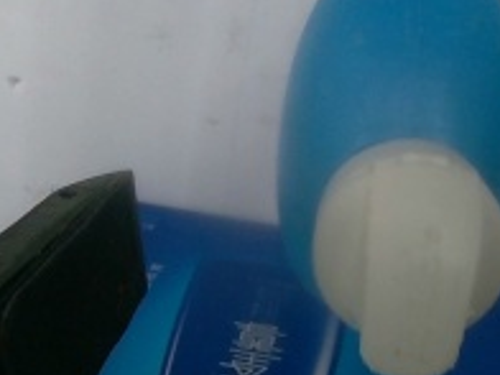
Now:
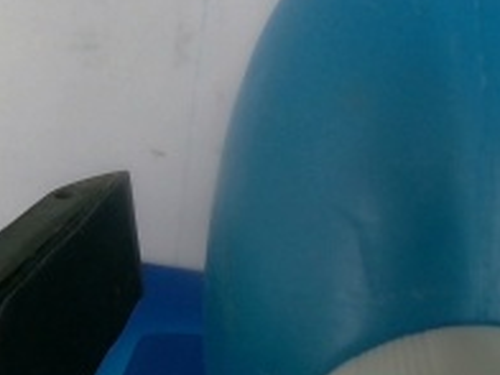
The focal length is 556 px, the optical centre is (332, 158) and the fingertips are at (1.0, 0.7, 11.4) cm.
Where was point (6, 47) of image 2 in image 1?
[99, 36]
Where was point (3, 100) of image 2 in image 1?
[95, 78]
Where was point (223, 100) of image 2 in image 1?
[266, 82]
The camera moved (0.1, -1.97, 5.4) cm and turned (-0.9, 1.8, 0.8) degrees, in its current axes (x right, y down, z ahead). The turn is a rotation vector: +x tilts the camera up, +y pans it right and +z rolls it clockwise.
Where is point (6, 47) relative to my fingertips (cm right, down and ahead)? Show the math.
Match in image 1: (99, 36)
Lens distortion: small
With the camera's turn undone = (99, 36) rotated by (0.9, -1.8, -0.8) degrees = (76, 28)
Parallax in x = 76 - 6 = 70 px
Pixels from centre = 76 - 332 = -256 px
Depth = (focal length · move right - pixels from centre · move ahead) / parallax = (556 · 0.1 - (-256) · 5.4) / 70 = (55.6 - (-1382.4)) / 70 = 1438 / 70 = 20.5 cm
Right of the camera = (x - centre x) · depth / focal length = (6 - 332) · 20.5 / 556 = -12.0 cm
Down from the camera = (y - centre y) · depth / focal length = (47 - 158) · 20.5 / 556 = -4.1 cm
From the fingertips = (right, down, depth) - fingertips = (-12.0, -4.1, 20.5) - (1.0, 0.7, 11.4) = (-13.0, -4.8, 9.1) cm
Between the fingers? no
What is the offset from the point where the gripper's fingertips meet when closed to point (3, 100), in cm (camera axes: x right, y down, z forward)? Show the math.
Match in image 1: (95, 78)
Lens distortion: small
With the camera's turn undone = (95, 78) rotated by (0.9, -1.8, -0.8) degrees = (72, 71)
Parallax in x = 72 - 3 = 69 px
Pixels from centre = 72 - 332 = -260 px
Depth = (focal length · move right - pixels from centre · move ahead) / parallax = (556 · 0.1 - (-260) · 5.4) / 69 = (55.6 - (-1404)) / 69 = 1459.6 / 69 = 21.2 cm
Right of the camera = (x - centre x) · depth / focal length = (3 - 332) · 21.2 / 556 = -12.5 cm
Down from the camera = (y - centre y) · depth / focal length = (100 - 158) · 21.2 / 556 = -2.2 cm
From the fingertips = (right, down, depth) - fingertips = (-12.5, -2.2, 21.2) - (1.0, 0.7, 11.4) = (-13.5, -2.9, 9.8) cm
Between the fingers? no
